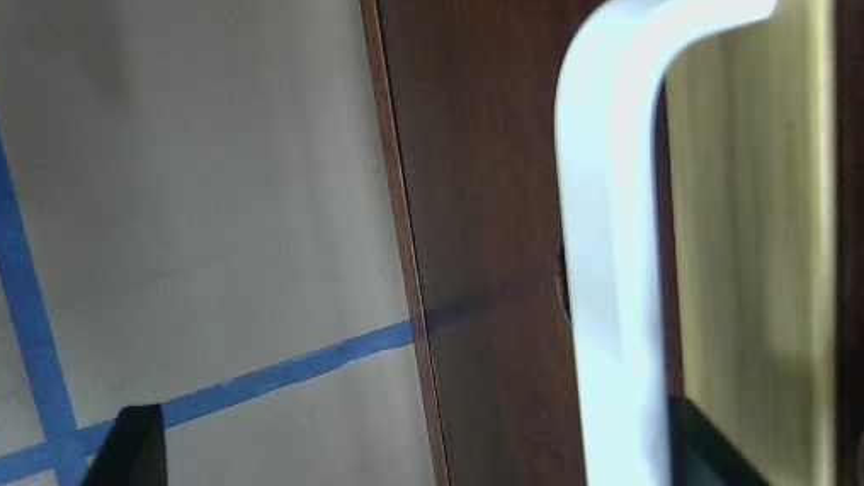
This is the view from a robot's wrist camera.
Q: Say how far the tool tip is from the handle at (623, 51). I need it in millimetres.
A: 89 mm
